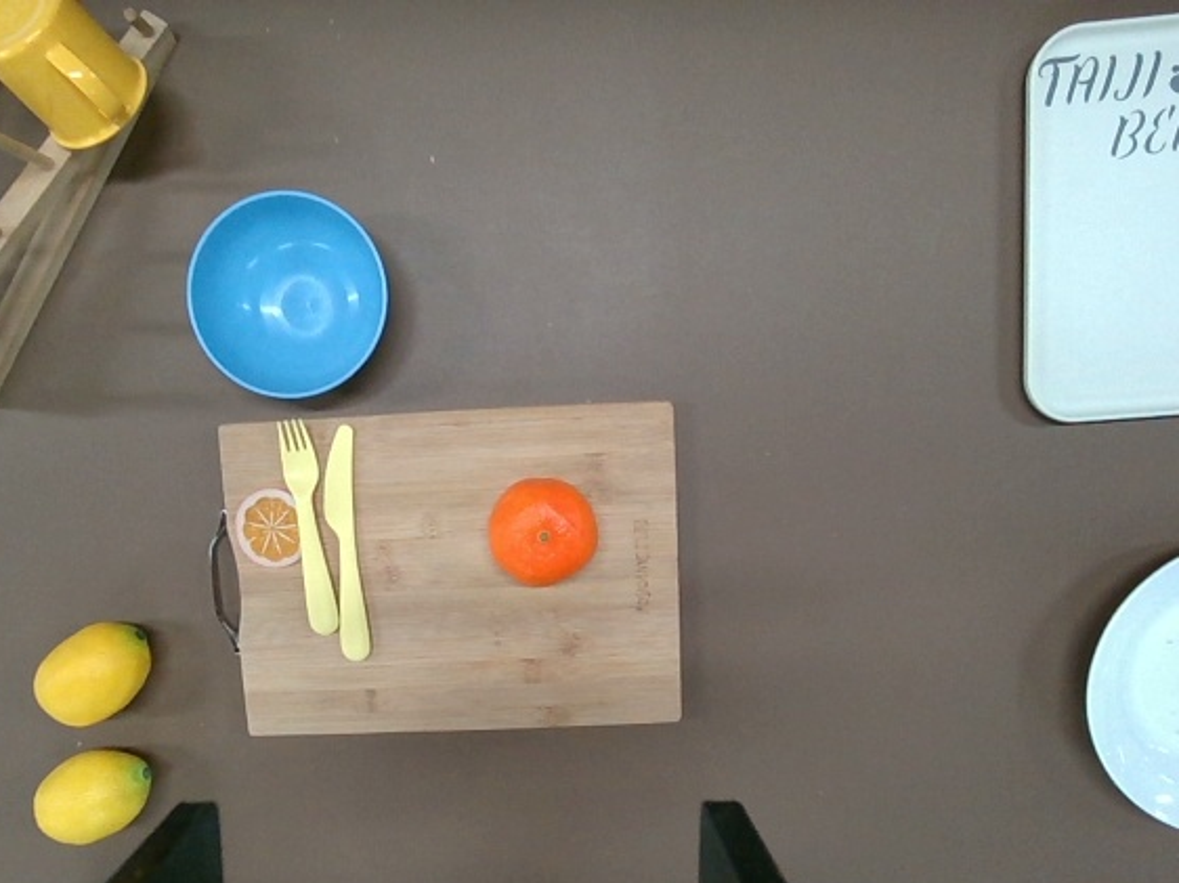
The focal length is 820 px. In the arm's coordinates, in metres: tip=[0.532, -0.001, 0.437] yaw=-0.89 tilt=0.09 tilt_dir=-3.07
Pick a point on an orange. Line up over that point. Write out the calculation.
Orange: pixel (540, 533)
Spot straight below the gripper: (527, 516)
Offset right in the picture: about 0.008 m
Offset up in the picture: about -0.011 m
Picture right, in the arm's axes = (cos(yaw), sin(yaw)) = (cos(-0.89), sin(-0.89)) = (0.629, -0.777)
Picture up, in the arm's axes = (-sin(yaw), cos(yaw)) = (0.777, 0.629)
Move = offset right * picture right + offset up * picture up = 0.008 * (0.629, -0.777) + (-0.011) * (0.777, 0.629) = (-0.004, -0.013) m
Target = tip + move = (0.532, -0.001) + (-0.004, -0.013) = (0.528, -0.014) m
Distance to move = sqrt((-0.004)^2 + (-0.013)^2) = 0.014 m
Lined up already (within 0.02 m)? 0.014 < 0.02, so yes
